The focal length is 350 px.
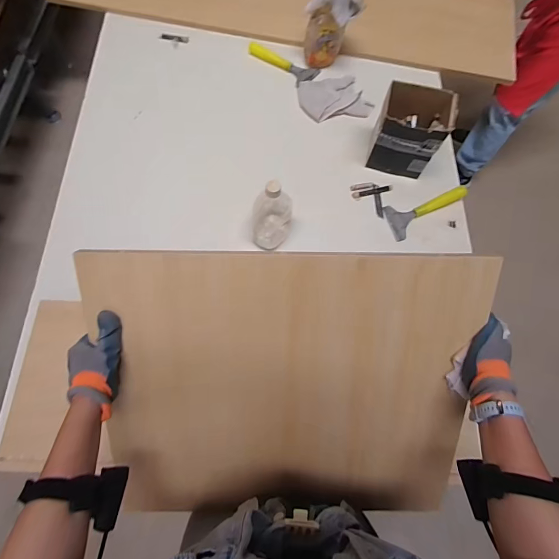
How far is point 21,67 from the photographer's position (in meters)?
1.585

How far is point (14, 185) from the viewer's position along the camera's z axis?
1.619 metres

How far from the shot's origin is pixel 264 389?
0.530m

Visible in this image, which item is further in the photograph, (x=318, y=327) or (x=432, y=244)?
(x=432, y=244)

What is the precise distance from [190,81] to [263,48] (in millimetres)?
236

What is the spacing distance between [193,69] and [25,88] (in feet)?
3.721

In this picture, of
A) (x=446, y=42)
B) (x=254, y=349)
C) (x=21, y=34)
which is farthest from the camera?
(x=21, y=34)

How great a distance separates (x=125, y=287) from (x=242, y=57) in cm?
89.6

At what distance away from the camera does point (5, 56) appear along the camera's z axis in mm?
1530

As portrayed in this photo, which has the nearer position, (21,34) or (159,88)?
(159,88)

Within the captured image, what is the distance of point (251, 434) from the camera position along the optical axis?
0.582 metres

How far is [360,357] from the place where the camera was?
20.48 inches

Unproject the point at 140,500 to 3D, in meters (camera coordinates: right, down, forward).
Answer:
(-0.256, 0.407, 0.641)

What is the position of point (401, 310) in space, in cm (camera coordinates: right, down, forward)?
(17.4, 4.5, 49.6)

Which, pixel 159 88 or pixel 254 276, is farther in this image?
pixel 159 88

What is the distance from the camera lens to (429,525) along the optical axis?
1.008 metres

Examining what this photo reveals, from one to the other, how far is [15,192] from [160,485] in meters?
1.621

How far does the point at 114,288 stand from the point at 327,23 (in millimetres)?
903

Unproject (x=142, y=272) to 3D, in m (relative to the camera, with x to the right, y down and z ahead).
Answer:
(-0.190, -0.009, 0.482)

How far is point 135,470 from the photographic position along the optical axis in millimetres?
625

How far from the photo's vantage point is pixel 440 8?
4.252ft

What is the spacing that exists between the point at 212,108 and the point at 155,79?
0.648 feet

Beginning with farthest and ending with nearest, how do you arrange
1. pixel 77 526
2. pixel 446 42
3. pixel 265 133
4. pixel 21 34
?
pixel 21 34
pixel 446 42
pixel 265 133
pixel 77 526
